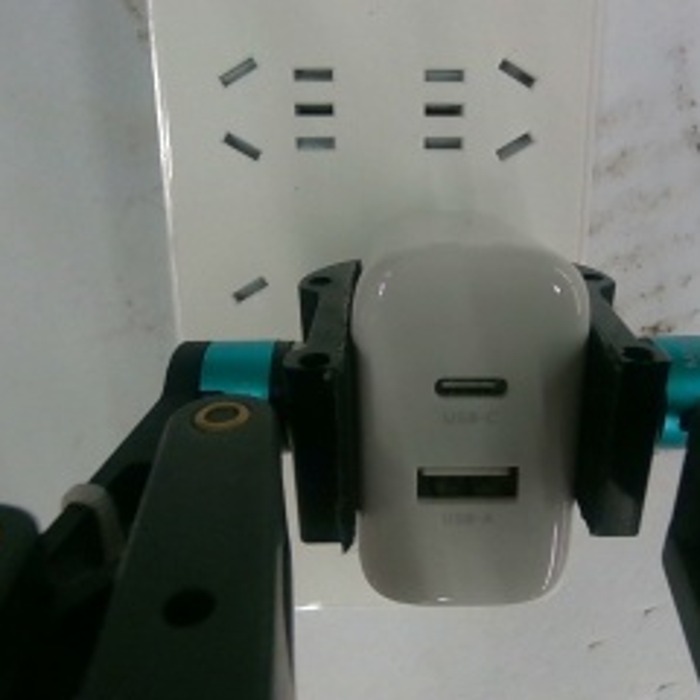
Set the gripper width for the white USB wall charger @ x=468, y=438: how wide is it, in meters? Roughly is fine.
0.03 meters

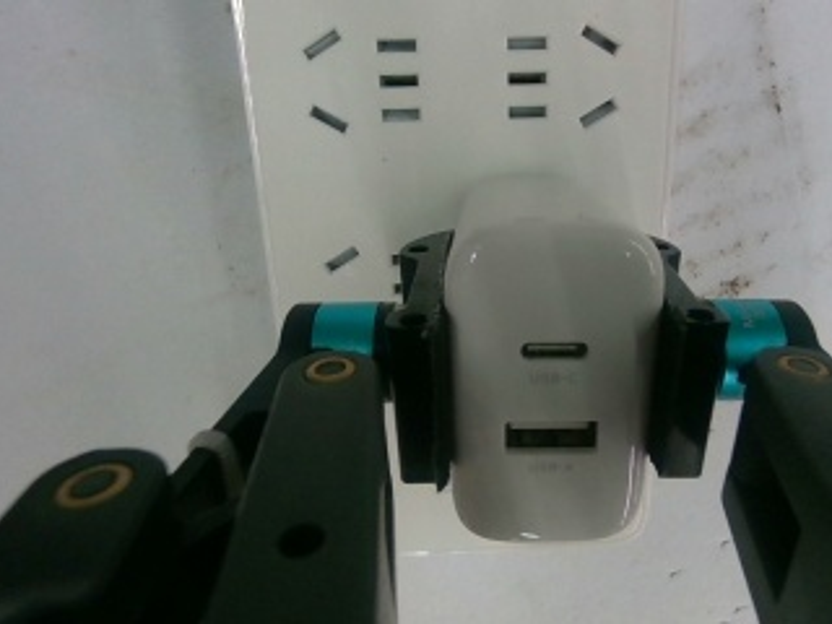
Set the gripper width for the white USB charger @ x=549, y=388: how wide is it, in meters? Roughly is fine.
0.03 meters

